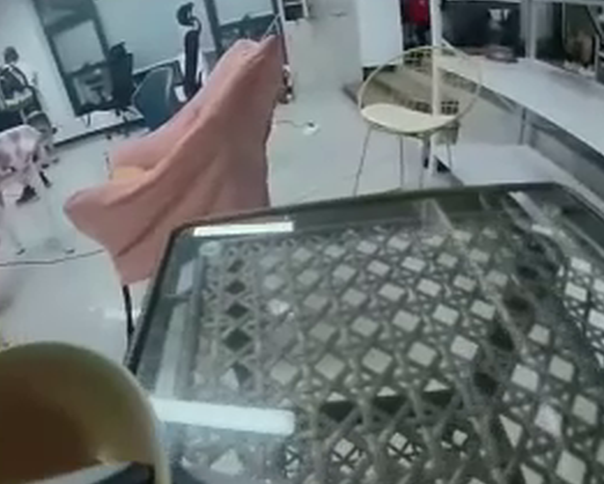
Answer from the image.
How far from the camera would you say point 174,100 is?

Approx. 190.4 cm

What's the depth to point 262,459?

Approx. 22.1 cm

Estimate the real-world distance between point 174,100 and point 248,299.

Approx. 190.2 cm

